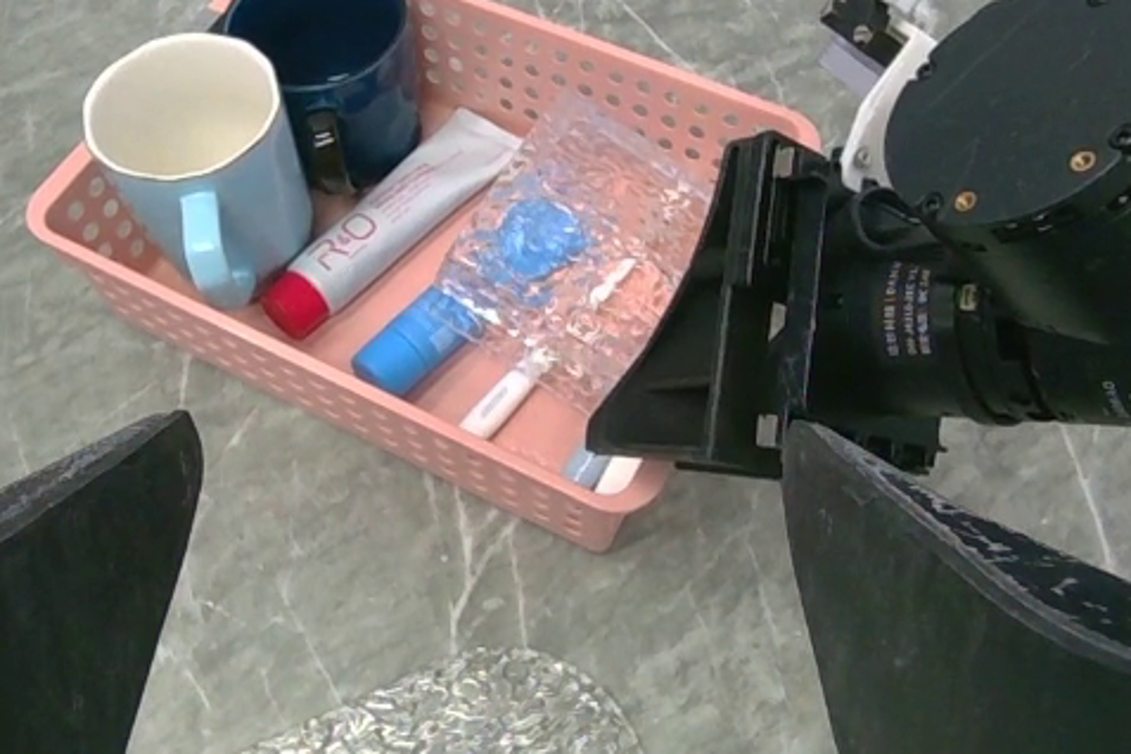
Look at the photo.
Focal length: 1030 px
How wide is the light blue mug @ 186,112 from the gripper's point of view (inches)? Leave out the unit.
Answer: 3.0
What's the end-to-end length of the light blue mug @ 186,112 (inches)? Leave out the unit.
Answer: 4.4
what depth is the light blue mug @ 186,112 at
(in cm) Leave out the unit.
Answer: 46.3
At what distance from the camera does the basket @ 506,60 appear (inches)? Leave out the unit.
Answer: 20.5
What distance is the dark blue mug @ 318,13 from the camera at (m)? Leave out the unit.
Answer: 0.524
